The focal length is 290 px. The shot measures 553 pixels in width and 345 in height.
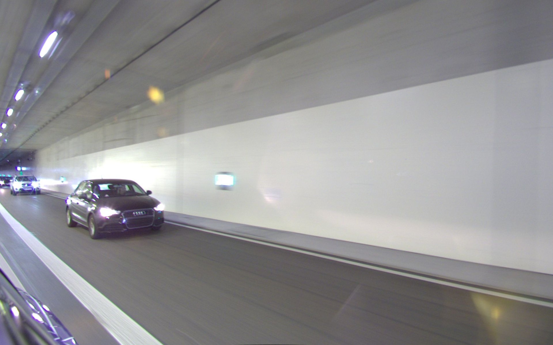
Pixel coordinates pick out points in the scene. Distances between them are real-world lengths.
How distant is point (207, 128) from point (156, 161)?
4034 mm

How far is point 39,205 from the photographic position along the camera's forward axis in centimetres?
1661

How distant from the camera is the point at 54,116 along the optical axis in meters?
16.1

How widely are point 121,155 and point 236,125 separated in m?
9.71

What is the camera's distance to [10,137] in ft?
76.6

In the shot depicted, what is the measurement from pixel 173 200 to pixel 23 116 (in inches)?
443

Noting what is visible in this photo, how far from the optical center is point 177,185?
11183mm

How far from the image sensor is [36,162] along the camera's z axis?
4004 centimetres

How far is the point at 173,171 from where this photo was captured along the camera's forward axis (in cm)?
1147

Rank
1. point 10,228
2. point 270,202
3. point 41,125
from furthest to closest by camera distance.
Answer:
1. point 41,125
2. point 10,228
3. point 270,202

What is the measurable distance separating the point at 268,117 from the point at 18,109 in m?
14.7

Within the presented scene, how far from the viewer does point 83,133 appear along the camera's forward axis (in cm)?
2134

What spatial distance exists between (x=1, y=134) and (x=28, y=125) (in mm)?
6422

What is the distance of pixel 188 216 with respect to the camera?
415 inches

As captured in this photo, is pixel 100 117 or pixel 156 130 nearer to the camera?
pixel 156 130

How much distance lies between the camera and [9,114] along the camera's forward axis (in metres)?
15.8

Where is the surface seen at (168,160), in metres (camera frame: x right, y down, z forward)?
(-4.27, -0.43, 11.77)

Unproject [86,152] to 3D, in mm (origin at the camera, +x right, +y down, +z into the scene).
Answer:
(-13271, -1327, 20556)

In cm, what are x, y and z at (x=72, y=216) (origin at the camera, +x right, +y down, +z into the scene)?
(-565, 125, 813)

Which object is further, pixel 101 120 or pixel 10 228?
pixel 101 120

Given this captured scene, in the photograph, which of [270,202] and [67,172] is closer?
[270,202]

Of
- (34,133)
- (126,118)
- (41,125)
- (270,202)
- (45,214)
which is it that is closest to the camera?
(270,202)

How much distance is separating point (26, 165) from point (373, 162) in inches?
2396
